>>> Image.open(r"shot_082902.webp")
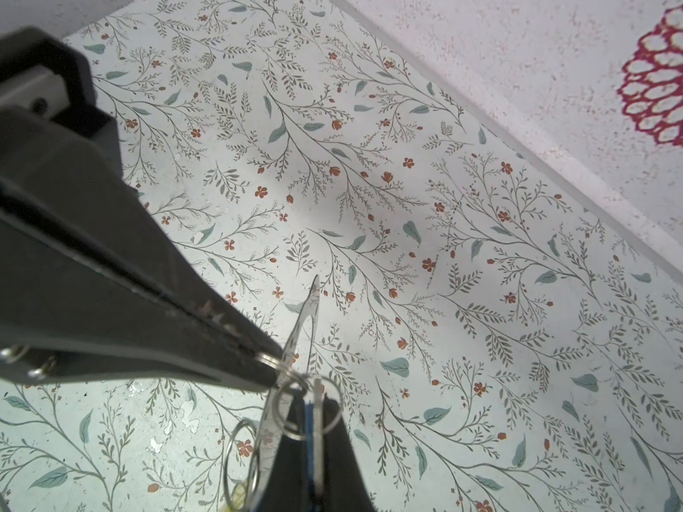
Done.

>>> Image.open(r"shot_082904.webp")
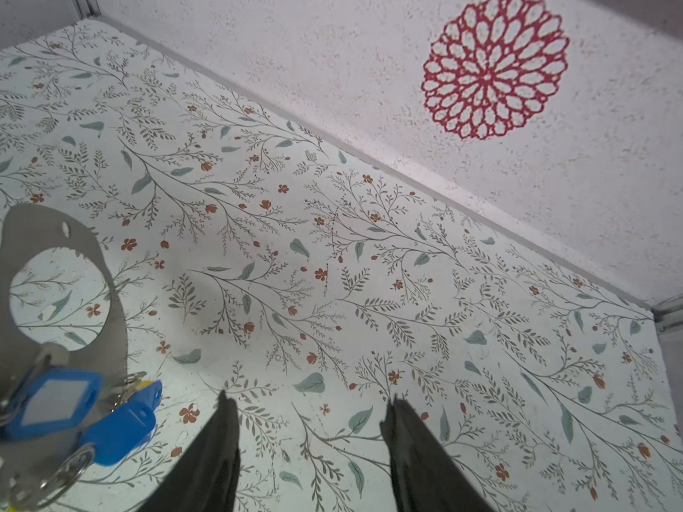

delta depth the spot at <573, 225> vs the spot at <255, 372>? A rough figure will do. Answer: 21 cm
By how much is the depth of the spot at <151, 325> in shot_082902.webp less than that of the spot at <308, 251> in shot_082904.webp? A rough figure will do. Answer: 33 cm
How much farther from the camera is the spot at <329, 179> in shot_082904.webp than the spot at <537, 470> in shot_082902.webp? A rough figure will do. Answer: 14 cm
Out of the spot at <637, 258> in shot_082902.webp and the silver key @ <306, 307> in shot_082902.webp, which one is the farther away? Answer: The spot at <637, 258> in shot_082902.webp
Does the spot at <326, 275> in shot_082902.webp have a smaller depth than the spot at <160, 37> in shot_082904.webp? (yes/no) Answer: Yes
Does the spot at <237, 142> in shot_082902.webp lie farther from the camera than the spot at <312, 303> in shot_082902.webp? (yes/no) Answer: Yes
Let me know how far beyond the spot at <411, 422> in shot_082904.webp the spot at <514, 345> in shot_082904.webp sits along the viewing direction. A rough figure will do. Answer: 33 cm
